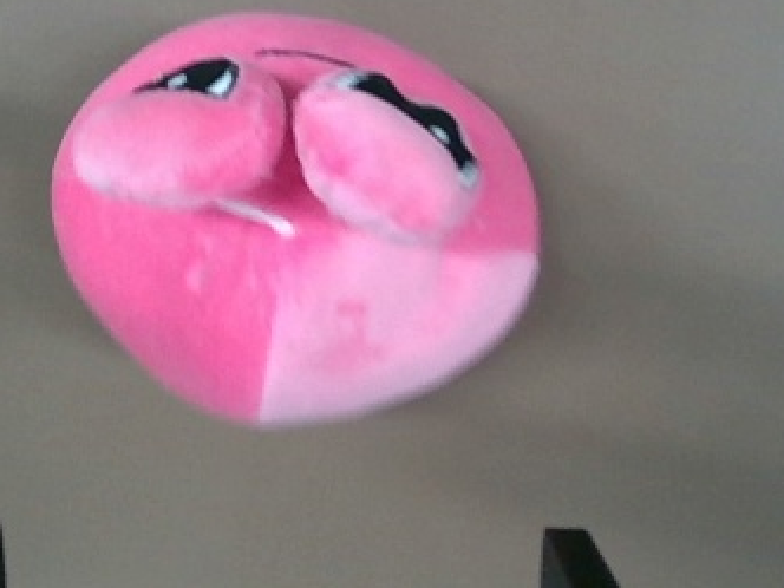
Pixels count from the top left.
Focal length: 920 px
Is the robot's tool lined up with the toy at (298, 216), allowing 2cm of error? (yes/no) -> No.
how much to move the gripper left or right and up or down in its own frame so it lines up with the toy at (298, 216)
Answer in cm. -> 0.1cm to the left / 4.8cm up.
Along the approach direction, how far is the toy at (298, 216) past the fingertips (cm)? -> 11.5cm.
